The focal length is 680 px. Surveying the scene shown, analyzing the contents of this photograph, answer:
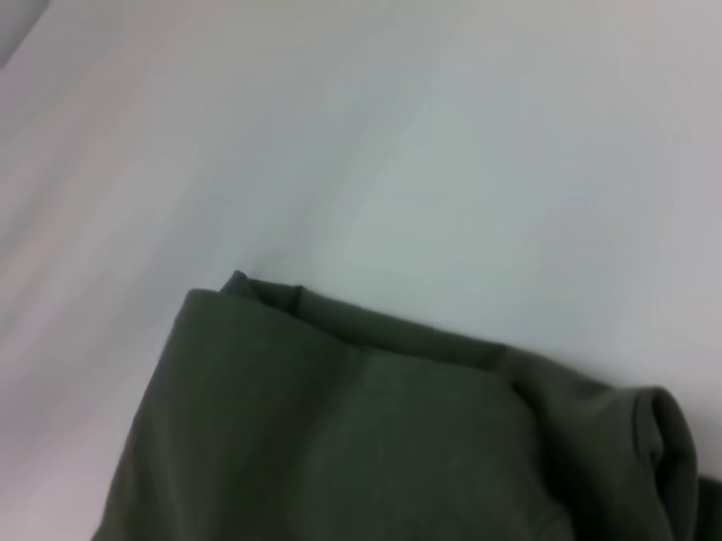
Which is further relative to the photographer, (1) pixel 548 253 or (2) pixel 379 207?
(2) pixel 379 207

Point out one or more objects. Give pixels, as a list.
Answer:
- shirt (340, 441)

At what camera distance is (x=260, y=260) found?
15.30 inches

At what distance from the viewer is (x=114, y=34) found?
636mm

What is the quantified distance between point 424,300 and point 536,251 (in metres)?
0.055

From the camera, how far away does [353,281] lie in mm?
345

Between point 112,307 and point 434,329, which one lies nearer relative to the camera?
point 434,329

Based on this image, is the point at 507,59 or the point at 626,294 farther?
the point at 507,59

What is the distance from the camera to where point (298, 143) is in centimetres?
42.0

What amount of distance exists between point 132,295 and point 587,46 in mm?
302

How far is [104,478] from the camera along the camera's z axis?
37.0 centimetres

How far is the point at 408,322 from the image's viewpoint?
0.304 metres

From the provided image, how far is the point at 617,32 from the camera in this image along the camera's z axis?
33.0 centimetres

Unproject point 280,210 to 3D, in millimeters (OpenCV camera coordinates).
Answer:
(-51, -37, 400)

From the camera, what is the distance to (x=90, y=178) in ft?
1.754

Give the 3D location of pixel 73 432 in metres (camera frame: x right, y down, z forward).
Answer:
(-0.171, 0.093, 0.403)

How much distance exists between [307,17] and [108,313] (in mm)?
242

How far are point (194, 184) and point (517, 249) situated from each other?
24.3cm
